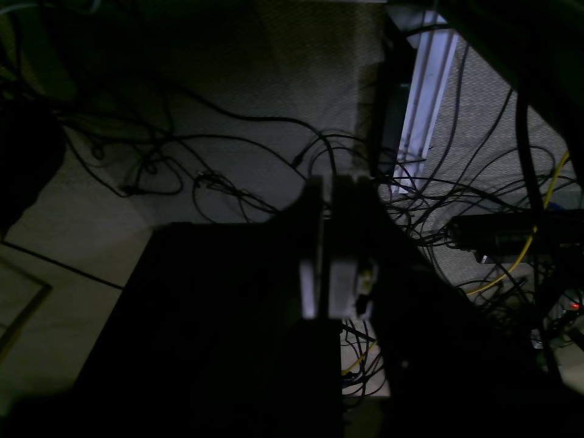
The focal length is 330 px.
Prompt: which is deeper the carpeted floor located at (277, 73) or the spot at (125, 220)
Response: The more distant is the spot at (125, 220).

Prompt: Let me check the distance from the spot at (152, 123) to the carpeted floor located at (277, 73).
Response: I'd say 11.8 inches.

Prompt: Looking at this photo, would you say the spot at (41, 216) is nearer to the camera than the spot at (152, 123)? Yes or no?
Response: no

Prompt: Depth estimate for the spot at (392, 97), please.
Response: Looks like 22.3 inches.

Prompt: How far is it from the spot at (67, 352) over to the spot at (261, 27)?
Response: That's roughly 68.8 inches.

